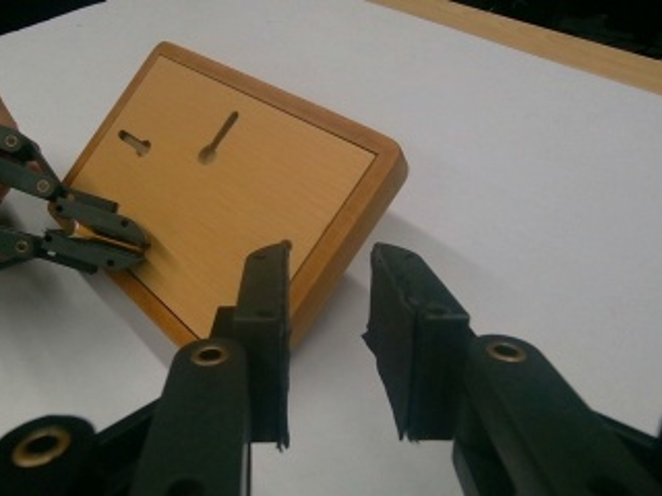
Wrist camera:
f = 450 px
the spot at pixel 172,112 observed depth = 0.226 m
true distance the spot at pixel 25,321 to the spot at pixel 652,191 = 0.349 m
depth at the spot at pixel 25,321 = 0.214 m
